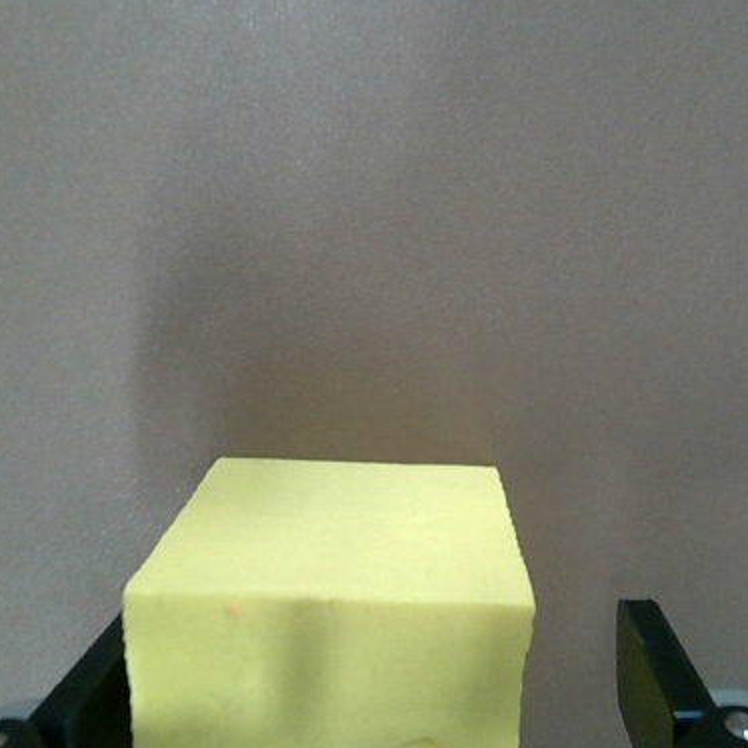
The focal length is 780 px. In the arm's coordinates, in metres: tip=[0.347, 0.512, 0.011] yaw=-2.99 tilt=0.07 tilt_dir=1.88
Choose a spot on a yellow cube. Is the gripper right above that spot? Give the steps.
Yellow cube: at (329, 653)
Where the gripper would land: (391, 616)
Gap right in the image ≈ -0.007 m
Gap up in the image ≈ 0.023 m, after correcting for the viewing angle (in raw pixels, the point is below the landing spot)
Image right, in the arm's axes = (cos(yaw), sin(yaw)) = (cos(-2.99), sin(-2.99)) = (-0.989, -0.151)
Image up, in the arm's axes = (-sin(yaw), cos(yaw)) = (0.151, -0.989)
Move = gap right * image right + gap up * image up = -0.007 * (-0.989, -0.151) + 0.023 * (0.151, -0.989) = (0.010, -0.022) m
New position = tip + move = (0.347, 0.512) + (0.010, -0.022) = (0.357, 0.490) m
Distance to move = sqrt(0.010^2 + (-0.022)^2) = 0.024 m
Lined up (within 0.02 m)? 0.024 >= 0.02, so no
